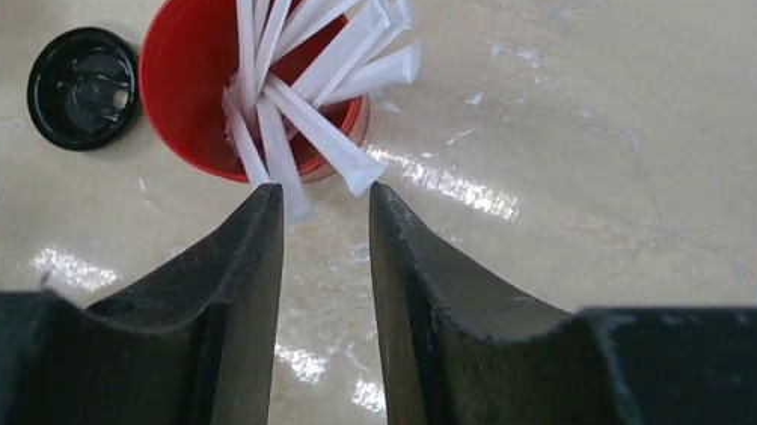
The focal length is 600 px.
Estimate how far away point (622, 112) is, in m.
0.406
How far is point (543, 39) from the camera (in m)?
0.416
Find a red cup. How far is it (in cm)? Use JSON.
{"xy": [189, 55], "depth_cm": 31.6}
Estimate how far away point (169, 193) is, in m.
0.429
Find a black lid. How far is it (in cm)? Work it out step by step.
Pixel: (82, 89)
Endpoints: (83, 27), (83, 149)
Size in pixels = 149 - 27 = 122 px
Physical size ≈ 8.7 cm
Distance = focal length · physical size / size in pixels = 600 · 8.7 / 122 = 42.8 cm
